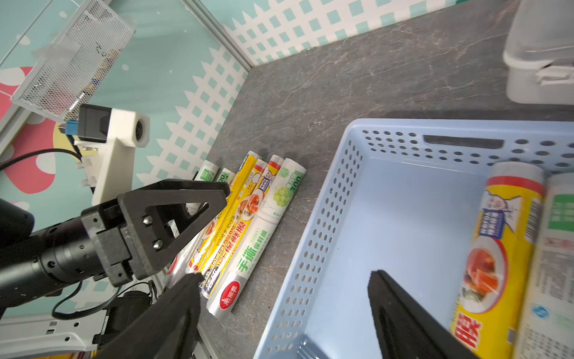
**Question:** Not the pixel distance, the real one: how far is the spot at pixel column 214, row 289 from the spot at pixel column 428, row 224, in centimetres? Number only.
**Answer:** 37.4

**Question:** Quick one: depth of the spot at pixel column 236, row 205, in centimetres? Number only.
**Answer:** 45.7

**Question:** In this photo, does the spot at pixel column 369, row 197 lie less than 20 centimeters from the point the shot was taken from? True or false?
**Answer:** False

